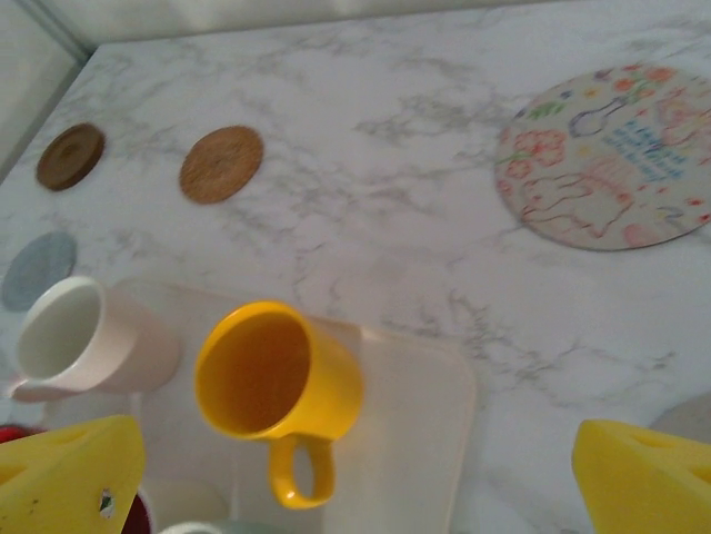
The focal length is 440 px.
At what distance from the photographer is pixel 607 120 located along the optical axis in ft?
1.176

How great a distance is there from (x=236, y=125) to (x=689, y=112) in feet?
1.457

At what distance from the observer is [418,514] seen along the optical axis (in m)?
0.279

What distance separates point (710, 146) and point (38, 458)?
42.1 cm

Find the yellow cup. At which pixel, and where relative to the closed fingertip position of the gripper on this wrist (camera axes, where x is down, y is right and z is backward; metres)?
[279,373], offset (0.044, -0.060, -0.249)

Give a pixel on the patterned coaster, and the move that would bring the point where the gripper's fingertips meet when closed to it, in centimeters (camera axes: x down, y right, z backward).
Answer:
[611,155], offset (-12.8, 20.3, -25.1)

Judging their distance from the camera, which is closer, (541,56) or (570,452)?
(570,452)

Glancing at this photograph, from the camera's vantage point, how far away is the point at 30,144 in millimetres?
669

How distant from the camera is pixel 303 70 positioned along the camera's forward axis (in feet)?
1.715

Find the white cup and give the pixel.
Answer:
(83, 339)

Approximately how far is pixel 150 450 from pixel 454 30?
0.505m

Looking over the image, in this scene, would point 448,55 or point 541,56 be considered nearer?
point 541,56

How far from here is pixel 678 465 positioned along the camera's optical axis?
0.069 m

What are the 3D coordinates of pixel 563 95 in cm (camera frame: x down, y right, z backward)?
(-15.5, 18.4, -38.3)

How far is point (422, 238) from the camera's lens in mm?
368

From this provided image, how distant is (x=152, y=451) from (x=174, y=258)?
0.189 m

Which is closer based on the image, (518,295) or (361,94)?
(518,295)

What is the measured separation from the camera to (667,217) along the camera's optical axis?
309 mm

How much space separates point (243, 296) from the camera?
1.327 ft

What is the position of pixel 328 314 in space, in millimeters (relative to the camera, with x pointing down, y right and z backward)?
(37, -23, -368)
